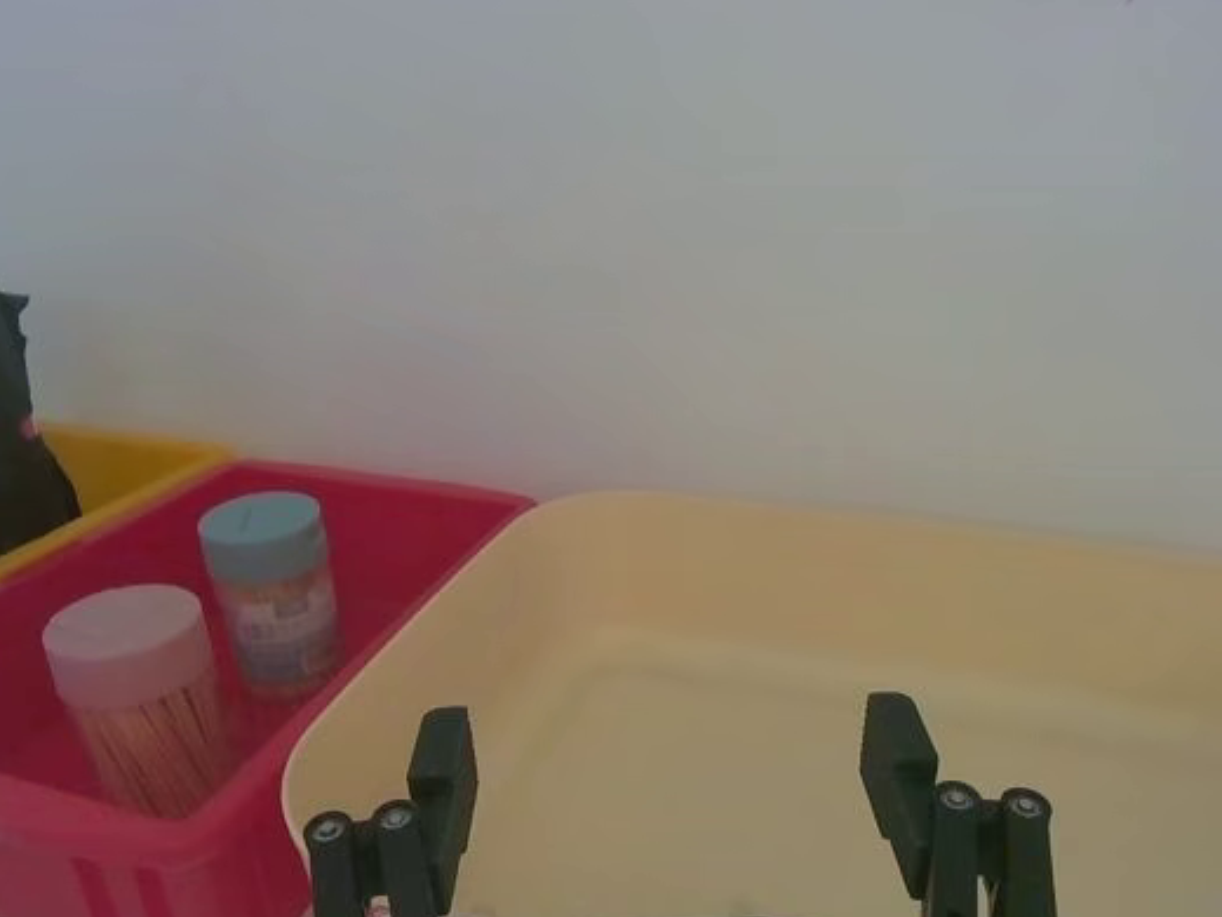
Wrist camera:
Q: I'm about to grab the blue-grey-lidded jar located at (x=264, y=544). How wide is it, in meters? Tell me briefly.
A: The blue-grey-lidded jar located at (x=264, y=544) is roughly 0.045 m across.
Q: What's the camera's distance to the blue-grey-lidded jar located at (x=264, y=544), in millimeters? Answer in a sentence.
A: Seen from the camera, the blue-grey-lidded jar located at (x=264, y=544) lies at a depth of 367 mm.
